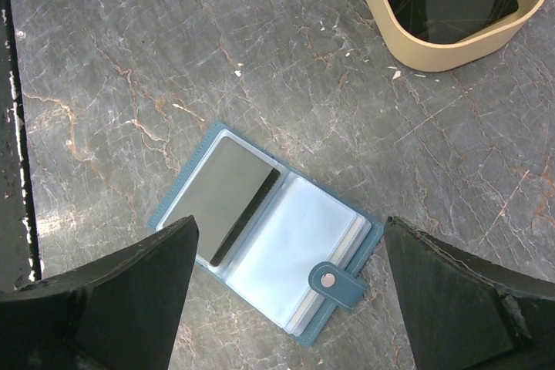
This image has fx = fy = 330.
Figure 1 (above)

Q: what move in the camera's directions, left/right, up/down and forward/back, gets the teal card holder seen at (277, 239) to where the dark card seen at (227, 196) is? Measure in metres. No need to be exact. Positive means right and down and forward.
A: -0.04, -0.03, +0.01
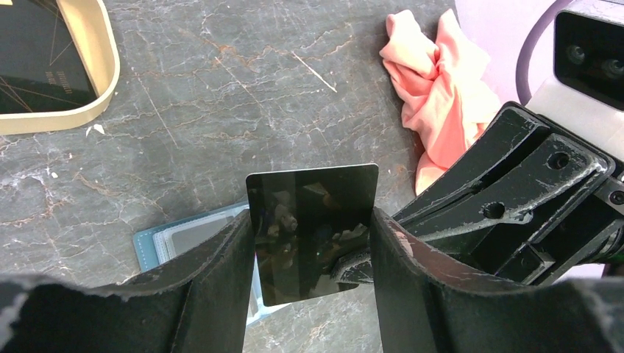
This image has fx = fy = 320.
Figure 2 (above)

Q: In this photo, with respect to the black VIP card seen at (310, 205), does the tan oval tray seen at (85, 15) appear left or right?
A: left
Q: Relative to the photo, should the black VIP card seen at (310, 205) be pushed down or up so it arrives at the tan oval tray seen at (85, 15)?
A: up
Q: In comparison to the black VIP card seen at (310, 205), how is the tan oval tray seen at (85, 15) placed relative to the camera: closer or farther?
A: farther
